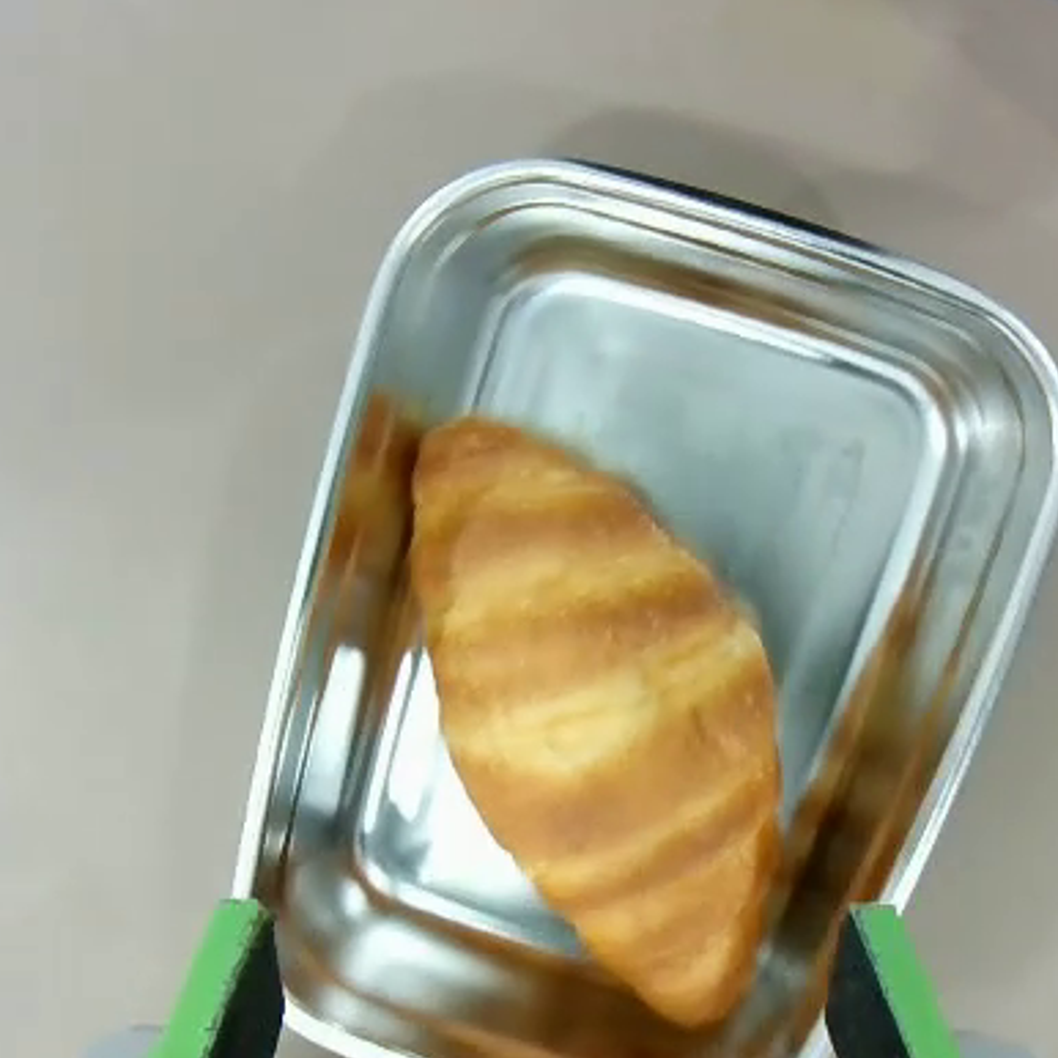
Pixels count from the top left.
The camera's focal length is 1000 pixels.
[request] How wide is the golden croissant where the fingers would close on it? [centimeters] No need to be exact. Number only.
[reply] 7
[request] What's the z-distance of the open steel container from the camera? [centimeters] No need to be exact. Number only.
[reply] 17
